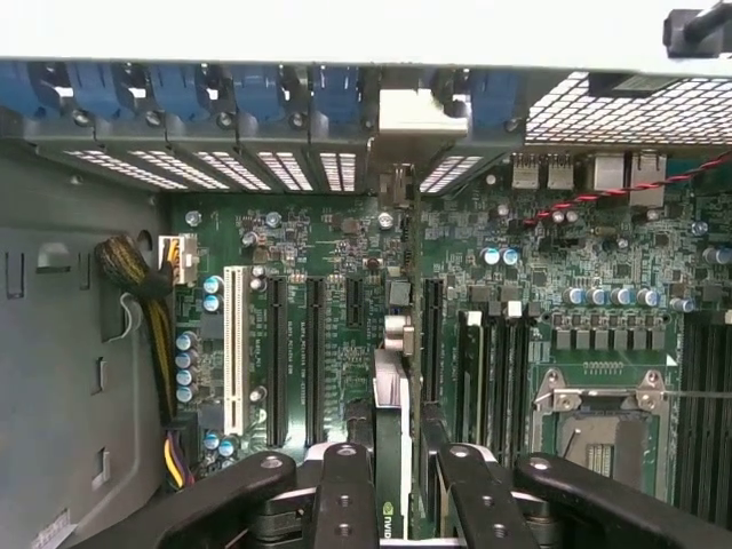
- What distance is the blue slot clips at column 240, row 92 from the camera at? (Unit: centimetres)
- 11.3 centimetres
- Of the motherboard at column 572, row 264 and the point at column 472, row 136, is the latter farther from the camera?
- No
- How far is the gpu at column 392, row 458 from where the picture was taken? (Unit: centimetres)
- 13.2 centimetres
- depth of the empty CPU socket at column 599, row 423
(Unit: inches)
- 9.5 inches
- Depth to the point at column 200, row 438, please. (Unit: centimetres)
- 23.8 centimetres
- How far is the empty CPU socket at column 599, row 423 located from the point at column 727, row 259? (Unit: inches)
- 4.4 inches
